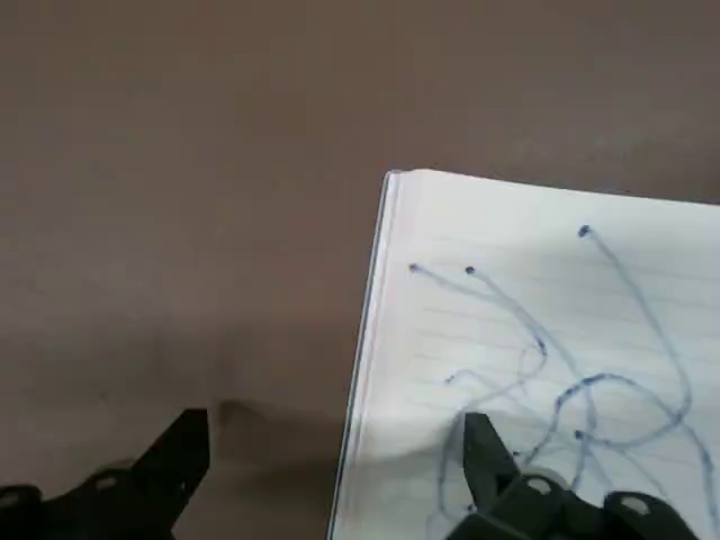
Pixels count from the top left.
For the tool to point directly at the notebook, does it move up or down in the camera picture?
(a) down (b) up
-> b
what sideways move puts the gripper in line with the notebook?
(a) left: 72 millimeters (b) right: 72 millimeters
-> b
what is distance of the notebook to the camera
(a) 203 millimeters (b) 70 millimeters (c) 143 millimeters (d) 100 millimeters
-> c
